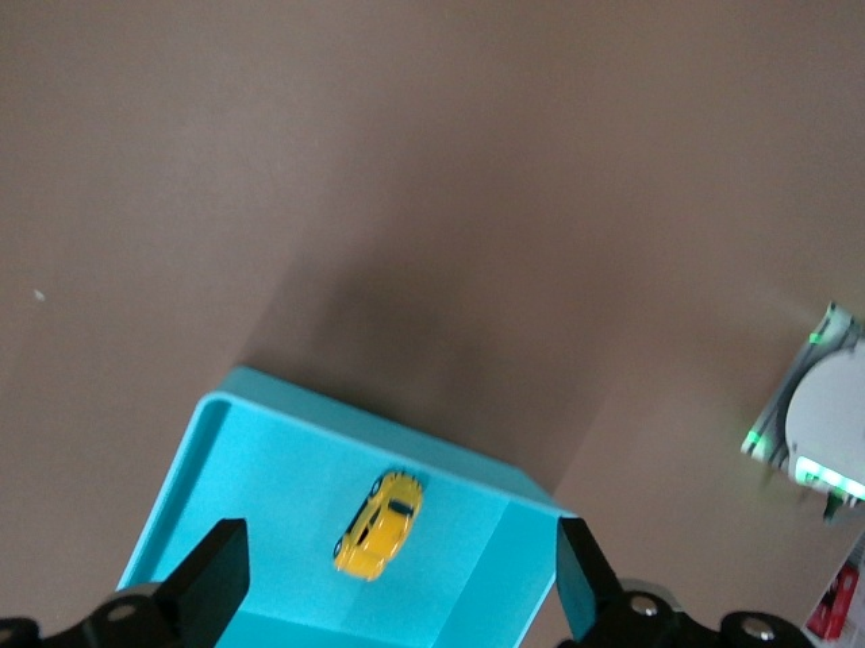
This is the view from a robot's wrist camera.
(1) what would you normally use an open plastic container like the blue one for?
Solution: holding or storing small things
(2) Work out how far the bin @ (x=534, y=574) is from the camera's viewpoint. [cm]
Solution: 46.0 cm
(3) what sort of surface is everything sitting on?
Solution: it's all on a plain, smooth brownish surface.
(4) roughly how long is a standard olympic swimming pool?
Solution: 50 metres
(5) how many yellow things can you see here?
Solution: just one
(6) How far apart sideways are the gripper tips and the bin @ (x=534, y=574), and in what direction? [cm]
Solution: right: 9.6 cm
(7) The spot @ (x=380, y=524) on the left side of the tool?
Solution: yes
